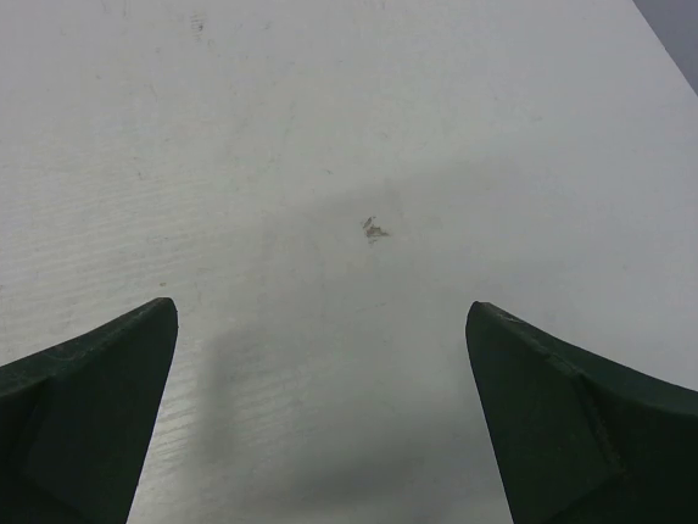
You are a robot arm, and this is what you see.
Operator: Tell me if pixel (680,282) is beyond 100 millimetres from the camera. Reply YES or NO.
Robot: YES
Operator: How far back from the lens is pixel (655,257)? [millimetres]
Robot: 215 millimetres
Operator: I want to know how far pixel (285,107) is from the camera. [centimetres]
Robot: 22.7 centimetres
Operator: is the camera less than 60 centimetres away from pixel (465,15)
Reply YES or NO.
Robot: YES
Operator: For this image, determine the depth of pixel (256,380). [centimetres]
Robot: 18.3 centimetres
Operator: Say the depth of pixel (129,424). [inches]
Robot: 4.4 inches
